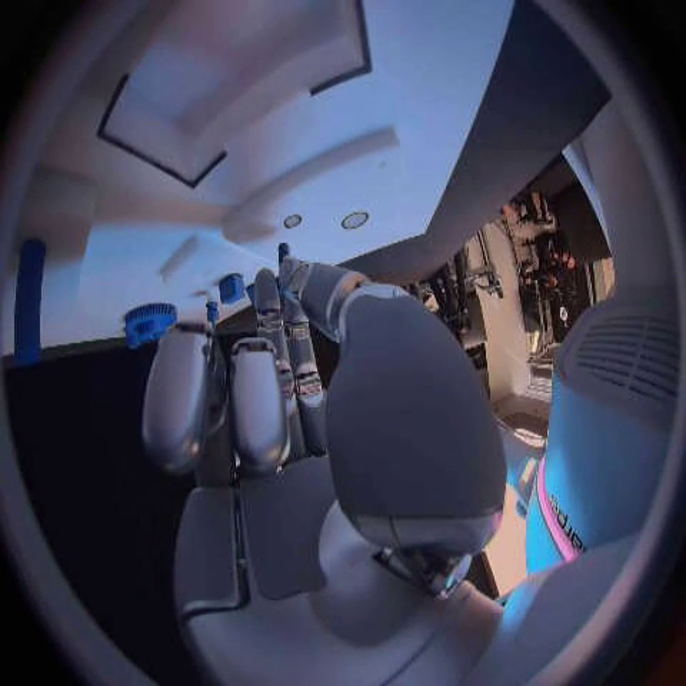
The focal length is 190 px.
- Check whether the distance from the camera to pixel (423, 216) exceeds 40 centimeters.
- No.
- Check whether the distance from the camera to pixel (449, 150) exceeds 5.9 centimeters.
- Yes.
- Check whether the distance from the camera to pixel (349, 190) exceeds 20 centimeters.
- No.
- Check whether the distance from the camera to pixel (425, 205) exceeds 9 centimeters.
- Yes.
